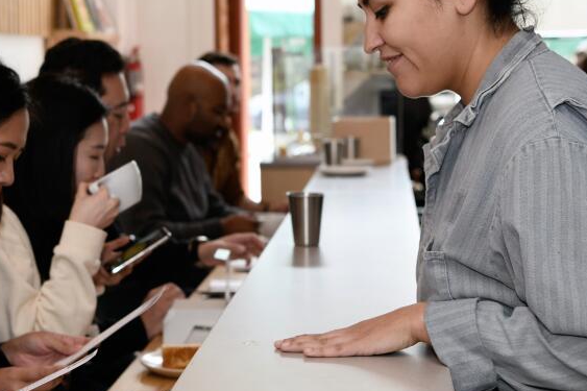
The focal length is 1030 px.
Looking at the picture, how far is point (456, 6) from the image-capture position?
1399 mm

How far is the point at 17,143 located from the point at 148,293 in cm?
127

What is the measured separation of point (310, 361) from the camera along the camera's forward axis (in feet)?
4.28

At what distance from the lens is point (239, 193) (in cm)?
555

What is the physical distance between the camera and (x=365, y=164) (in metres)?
4.70

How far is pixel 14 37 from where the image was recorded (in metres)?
6.08

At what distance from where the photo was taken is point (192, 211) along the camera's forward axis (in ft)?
14.6

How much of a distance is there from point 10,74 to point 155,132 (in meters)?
2.11

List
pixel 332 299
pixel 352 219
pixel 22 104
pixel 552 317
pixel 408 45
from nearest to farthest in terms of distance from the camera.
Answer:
pixel 552 317
pixel 408 45
pixel 332 299
pixel 22 104
pixel 352 219

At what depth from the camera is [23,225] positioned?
8.99 ft

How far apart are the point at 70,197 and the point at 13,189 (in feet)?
0.52

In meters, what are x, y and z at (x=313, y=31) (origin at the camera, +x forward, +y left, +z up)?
(7.61, -0.15, 1.21)

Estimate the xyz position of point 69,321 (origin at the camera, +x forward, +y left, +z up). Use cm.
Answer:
(243, 53, -30)

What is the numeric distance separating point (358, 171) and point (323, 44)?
349 centimetres

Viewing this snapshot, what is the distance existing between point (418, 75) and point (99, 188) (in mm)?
1346

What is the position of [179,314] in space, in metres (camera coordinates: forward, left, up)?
(2.71, 0.30, -0.31)

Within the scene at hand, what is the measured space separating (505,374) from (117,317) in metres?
2.28

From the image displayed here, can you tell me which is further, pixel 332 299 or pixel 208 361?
pixel 332 299

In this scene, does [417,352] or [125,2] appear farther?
[125,2]

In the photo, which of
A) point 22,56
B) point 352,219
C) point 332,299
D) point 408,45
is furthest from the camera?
point 22,56

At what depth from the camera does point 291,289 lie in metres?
1.76

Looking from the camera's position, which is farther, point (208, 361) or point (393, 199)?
point (393, 199)

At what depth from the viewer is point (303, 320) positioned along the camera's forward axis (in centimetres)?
153
